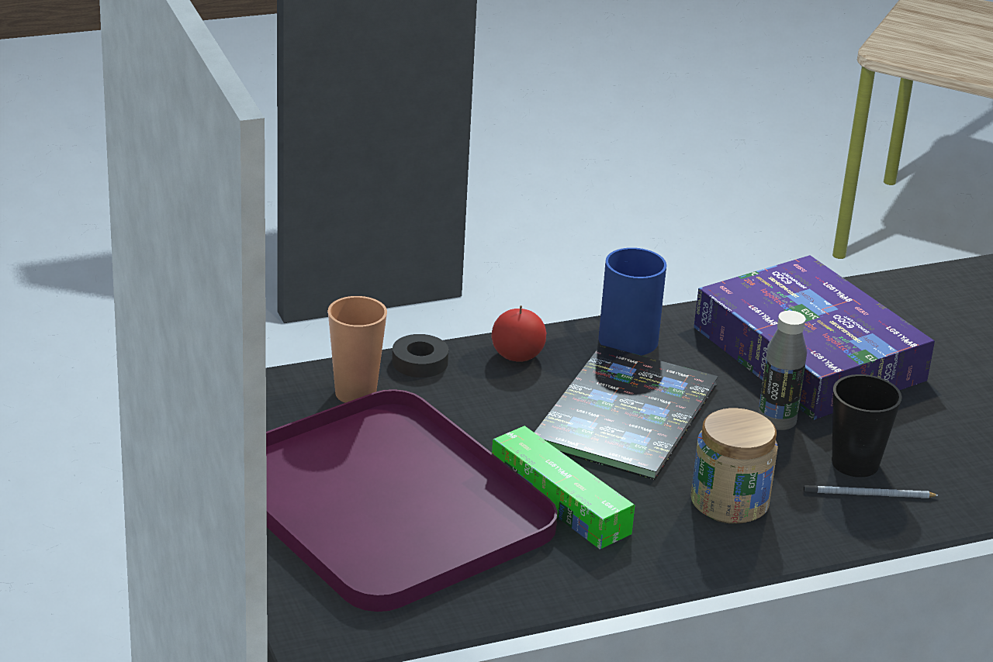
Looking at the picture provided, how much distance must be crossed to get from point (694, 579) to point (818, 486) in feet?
0.72

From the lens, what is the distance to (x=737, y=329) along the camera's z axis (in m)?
2.54

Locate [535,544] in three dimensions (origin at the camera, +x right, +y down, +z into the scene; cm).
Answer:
(4.1, 22.2, 222.2)

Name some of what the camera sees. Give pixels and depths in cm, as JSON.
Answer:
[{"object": "box", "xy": [568, 487], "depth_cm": 225.3}, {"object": "tray", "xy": [396, 500], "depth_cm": 228.0}]

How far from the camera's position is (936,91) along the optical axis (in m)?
5.18

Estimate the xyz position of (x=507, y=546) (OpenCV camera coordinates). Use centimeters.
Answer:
(1.2, 22.1, 219.4)

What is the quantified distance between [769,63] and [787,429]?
116.07 inches

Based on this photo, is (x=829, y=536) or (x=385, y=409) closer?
(x=829, y=536)

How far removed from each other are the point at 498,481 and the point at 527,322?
10.00 inches

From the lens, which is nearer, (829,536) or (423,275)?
(829,536)

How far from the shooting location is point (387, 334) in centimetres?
410.0

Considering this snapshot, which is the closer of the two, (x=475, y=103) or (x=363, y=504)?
(x=363, y=504)

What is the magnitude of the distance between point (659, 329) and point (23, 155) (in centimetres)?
243.8

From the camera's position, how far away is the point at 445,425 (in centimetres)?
238.9

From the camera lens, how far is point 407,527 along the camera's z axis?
7.349 ft

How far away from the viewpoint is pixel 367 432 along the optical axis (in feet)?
7.82

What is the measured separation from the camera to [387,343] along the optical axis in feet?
13.36

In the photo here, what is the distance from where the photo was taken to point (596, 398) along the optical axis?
8.044ft
